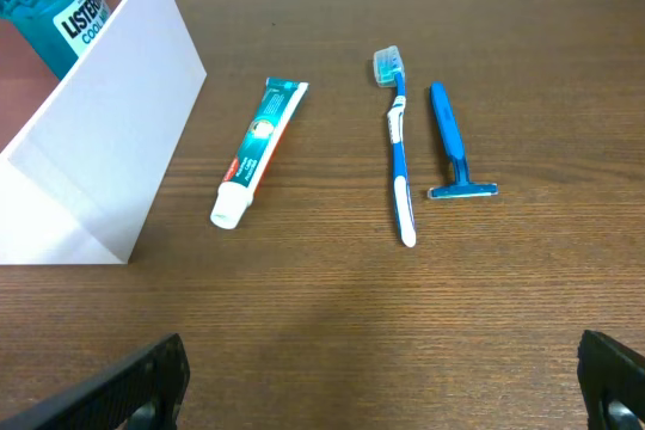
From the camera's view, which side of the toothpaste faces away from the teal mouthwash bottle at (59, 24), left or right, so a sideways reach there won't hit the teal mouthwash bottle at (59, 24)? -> right
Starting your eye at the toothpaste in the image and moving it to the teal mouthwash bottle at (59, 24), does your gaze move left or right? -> left
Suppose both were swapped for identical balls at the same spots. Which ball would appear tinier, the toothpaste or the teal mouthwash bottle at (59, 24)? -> the toothpaste
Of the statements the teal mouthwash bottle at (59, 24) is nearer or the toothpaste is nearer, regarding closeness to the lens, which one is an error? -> the toothpaste is nearer
